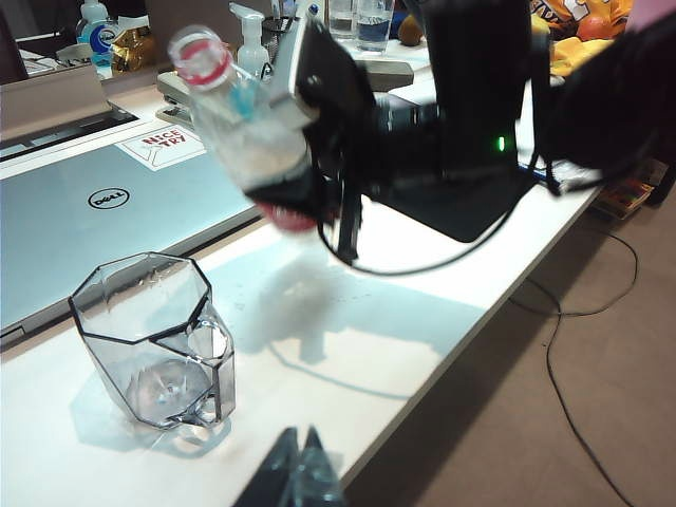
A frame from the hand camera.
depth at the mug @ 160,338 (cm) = 27
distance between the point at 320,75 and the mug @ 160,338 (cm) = 18
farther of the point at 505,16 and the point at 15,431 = point at 15,431
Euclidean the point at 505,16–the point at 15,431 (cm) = 41
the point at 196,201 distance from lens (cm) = 52
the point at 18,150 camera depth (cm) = 62
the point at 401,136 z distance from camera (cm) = 32
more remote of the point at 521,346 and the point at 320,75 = point at 521,346
